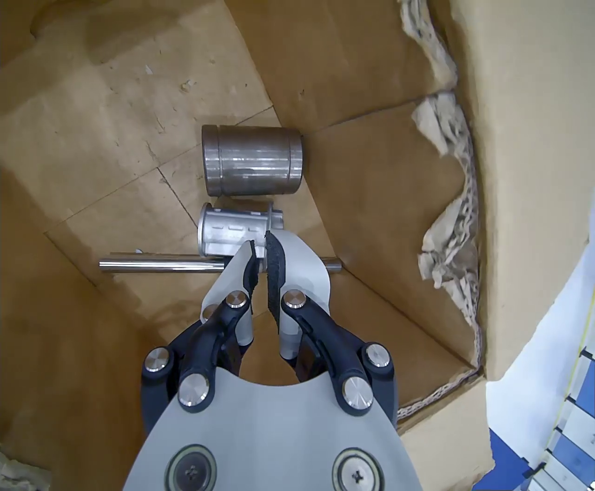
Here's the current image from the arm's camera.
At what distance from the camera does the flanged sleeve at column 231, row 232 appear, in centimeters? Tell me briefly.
Depth: 16.6cm.
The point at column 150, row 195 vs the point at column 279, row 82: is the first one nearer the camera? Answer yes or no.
no
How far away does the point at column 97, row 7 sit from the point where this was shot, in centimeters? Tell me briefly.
It's roughly 13.5cm from the lens.
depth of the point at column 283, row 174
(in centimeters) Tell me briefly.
16.0cm, roughly.
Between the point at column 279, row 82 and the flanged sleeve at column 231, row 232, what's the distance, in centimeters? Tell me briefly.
I get 11.5cm.
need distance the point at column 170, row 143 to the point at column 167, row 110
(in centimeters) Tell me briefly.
2.4cm or so.
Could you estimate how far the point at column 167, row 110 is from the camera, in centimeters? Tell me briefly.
16.8cm, roughly.
